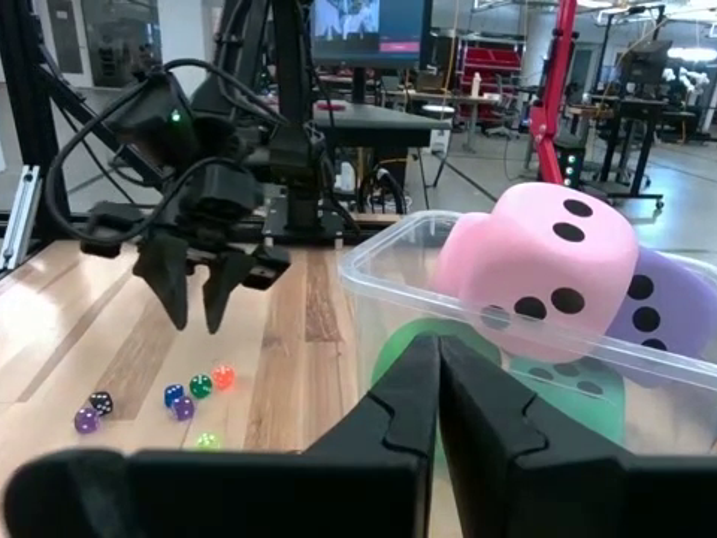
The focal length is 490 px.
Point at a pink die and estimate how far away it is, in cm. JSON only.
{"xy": [537, 266], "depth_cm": 25.2}
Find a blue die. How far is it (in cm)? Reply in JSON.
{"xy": [175, 389], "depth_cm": 39.6}
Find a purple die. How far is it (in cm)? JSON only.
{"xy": [669, 311], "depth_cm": 31.4}
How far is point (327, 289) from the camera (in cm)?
62.1
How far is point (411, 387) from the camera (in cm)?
7.7
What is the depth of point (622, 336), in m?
0.32
